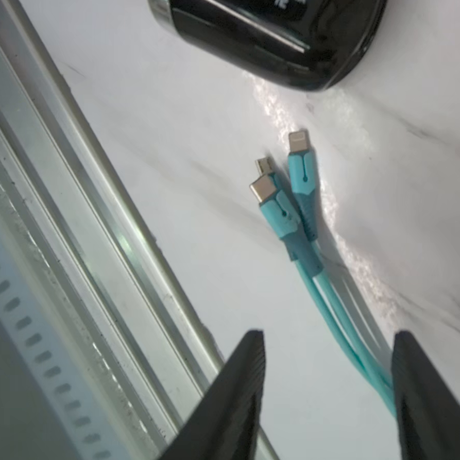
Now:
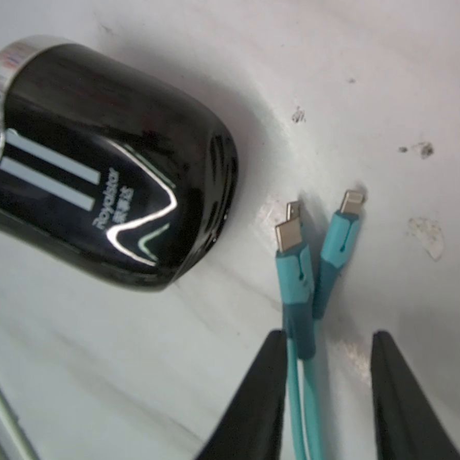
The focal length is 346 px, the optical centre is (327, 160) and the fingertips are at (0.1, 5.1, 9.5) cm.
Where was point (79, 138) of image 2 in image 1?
out of view
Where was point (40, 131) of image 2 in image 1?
out of view
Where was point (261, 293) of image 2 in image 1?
[398, 117]
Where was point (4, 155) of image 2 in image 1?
out of view
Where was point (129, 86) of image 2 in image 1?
out of view
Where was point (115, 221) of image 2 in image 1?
out of view
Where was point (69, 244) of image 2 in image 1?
[240, 34]
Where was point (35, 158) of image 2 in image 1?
out of view
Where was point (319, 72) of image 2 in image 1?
out of view
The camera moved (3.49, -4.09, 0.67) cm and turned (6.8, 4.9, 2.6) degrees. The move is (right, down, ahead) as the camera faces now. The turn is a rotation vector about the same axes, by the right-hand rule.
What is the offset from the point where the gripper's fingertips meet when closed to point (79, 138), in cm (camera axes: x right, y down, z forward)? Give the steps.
Match in image 1: out of view, so can't triangulate
Depth ≈ 8.4 cm
Right of the camera = (x - centre x) * depth / focal length = (79 - 327) * 8.4 / 346 = -6.0 cm
Down from the camera = (y - centre y) * depth / focal length = (138 - 160) * 8.4 / 346 = -0.5 cm
Offset = (right, down, depth) - fingertips = (-6.0, -0.5, 8.4) - (0.1, 5.1, 9.5) = (-6.1, -5.6, -1.1) cm
Between the fingers? no
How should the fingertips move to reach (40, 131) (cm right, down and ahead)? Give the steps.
Match in image 1: out of view, so can't triangulate
Depth ≈ 8.5 cm
Right of the camera = (x - centre x) * depth / focal length = (40 - 327) * 8.5 / 346 = -7.1 cm
Down from the camera = (y - centre y) * depth / focal length = (131 - 160) * 8.5 / 346 = -0.7 cm
Offset = (right, down, depth) - fingertips = (-7.1, -0.7, 8.5) - (0.1, 5.1, 9.5) = (-7.2, -5.8, -1.0) cm
Between the fingers? no
